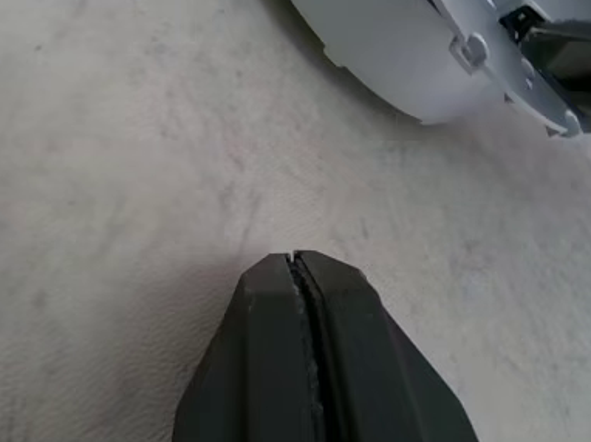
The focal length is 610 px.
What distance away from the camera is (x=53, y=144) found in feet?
0.300

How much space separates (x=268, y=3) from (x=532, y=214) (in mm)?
101

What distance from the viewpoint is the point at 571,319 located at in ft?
0.572

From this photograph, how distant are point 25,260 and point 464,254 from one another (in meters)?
0.102

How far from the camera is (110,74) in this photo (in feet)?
0.340

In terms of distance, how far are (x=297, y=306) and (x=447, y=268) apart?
75mm

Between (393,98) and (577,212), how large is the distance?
0.334ft

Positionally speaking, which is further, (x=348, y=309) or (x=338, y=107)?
(x=338, y=107)

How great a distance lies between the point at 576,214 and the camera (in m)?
0.209

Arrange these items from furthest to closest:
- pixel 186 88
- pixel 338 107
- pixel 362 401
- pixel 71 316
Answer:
1. pixel 338 107
2. pixel 186 88
3. pixel 71 316
4. pixel 362 401

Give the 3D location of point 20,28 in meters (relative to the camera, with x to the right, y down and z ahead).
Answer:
(-0.045, -0.032, 0.095)

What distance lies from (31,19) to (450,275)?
0.333 ft

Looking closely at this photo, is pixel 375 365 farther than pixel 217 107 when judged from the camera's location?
No

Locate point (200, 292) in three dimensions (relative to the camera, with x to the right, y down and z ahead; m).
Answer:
(-0.016, 0.012, 0.099)

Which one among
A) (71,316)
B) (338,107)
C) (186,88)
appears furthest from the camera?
(338,107)

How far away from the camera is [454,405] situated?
6.7 cm

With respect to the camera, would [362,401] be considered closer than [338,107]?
Yes

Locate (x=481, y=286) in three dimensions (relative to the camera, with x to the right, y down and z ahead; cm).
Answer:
(4.3, 1.5, 14.7)

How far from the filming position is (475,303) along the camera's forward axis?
0.143 meters

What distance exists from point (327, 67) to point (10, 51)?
0.249 feet

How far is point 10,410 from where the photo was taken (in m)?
0.075

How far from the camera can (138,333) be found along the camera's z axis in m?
0.089

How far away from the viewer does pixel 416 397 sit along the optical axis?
0.214 ft
